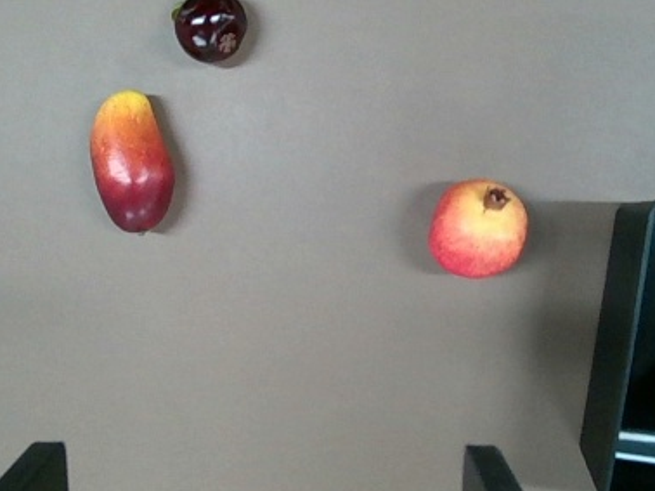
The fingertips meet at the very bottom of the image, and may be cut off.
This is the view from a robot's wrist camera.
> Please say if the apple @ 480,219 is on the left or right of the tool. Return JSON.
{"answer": "right"}
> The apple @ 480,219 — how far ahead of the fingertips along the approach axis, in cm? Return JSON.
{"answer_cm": 34.8}
